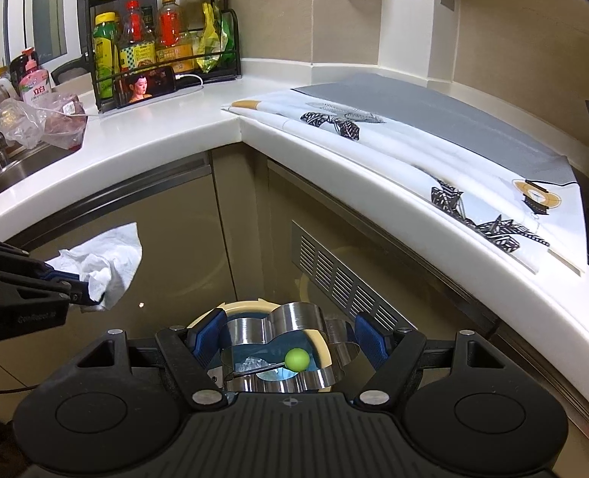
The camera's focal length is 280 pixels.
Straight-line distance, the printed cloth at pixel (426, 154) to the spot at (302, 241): 21.8 cm.
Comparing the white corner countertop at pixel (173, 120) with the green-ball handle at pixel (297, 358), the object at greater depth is the white corner countertop.
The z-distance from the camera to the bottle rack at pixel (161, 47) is 54.9 cm.
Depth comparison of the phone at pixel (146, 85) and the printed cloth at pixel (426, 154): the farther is the phone.
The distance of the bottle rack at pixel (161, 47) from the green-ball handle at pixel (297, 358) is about 78.2 cm.
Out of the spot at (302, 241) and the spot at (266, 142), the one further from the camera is the spot at (302, 241).
